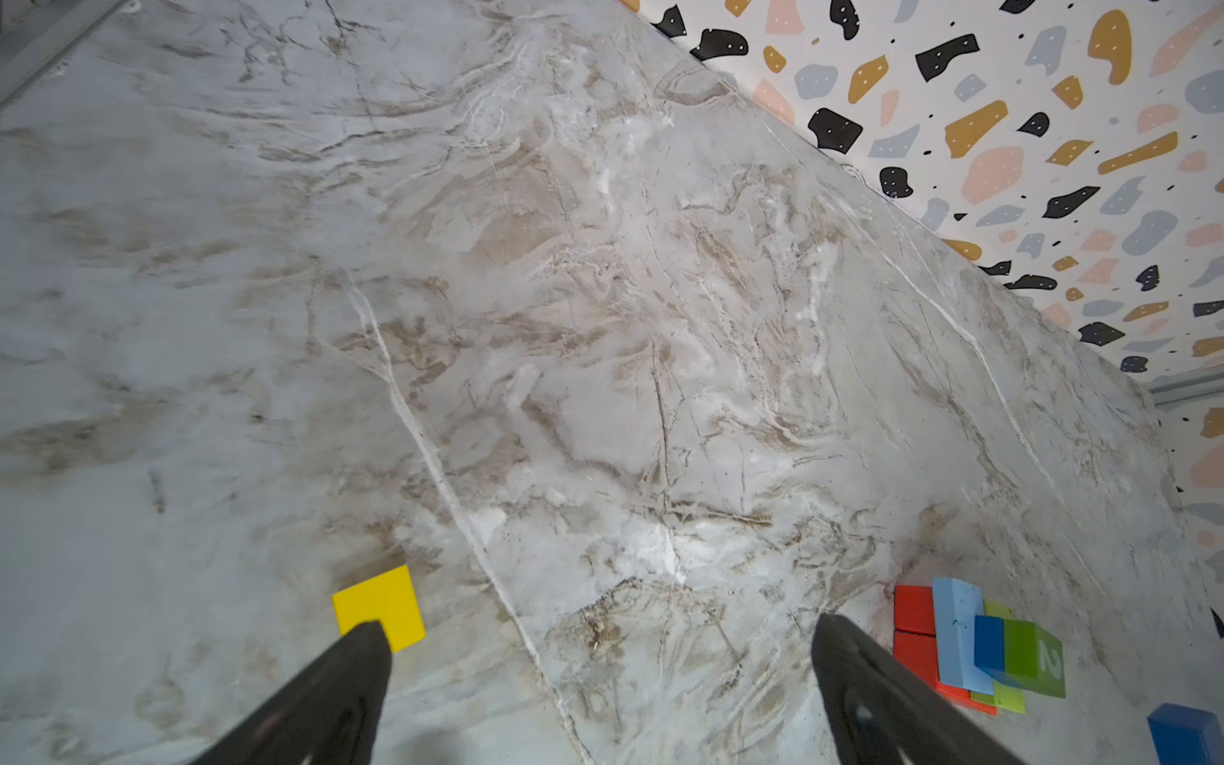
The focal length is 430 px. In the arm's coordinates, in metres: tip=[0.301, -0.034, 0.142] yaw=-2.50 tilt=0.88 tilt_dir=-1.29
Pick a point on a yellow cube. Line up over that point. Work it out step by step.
Yellow cube: pixel (381, 606)
Going straight down, the gripper lands at: (490, 605)
Gap right in the picture: about -0.048 m
Gap up in the picture: about 0.002 m
Picture right, in the arm's axes = (cos(yaw), sin(yaw)) = (cos(-2.50), sin(-2.50)) = (-0.801, -0.598)
Picture up, in the arm's axes = (-sin(yaw), cos(yaw)) = (0.598, -0.801)
Move = gap right * picture right + gap up * picture up = -0.048 * (-0.801, -0.598) + 0.002 * (0.598, -0.801) = (0.040, 0.027) m
Goal = tip + move = (0.301, -0.034) + (0.040, 0.027) = (0.341, -0.007) m
Length of the move = sqrt(0.040^2 + 0.027^2) = 0.048 m
Lined up already (within 0.02 m)? 0.048 >= 0.02, so no
